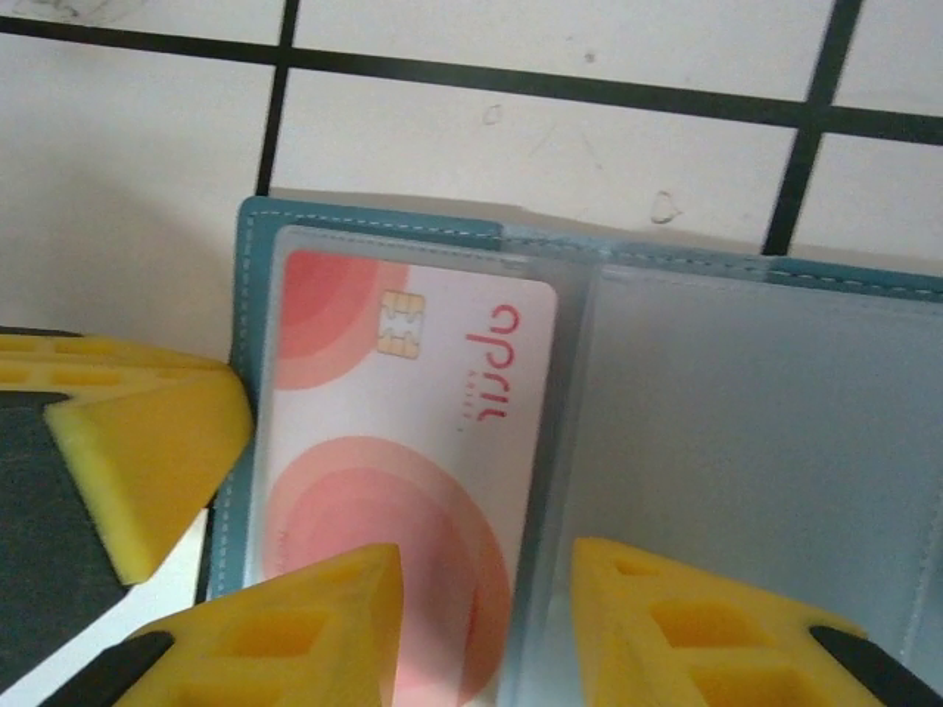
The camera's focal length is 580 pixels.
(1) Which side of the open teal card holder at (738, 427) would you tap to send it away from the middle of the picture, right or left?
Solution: left
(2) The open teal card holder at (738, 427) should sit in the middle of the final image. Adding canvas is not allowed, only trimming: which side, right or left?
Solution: left
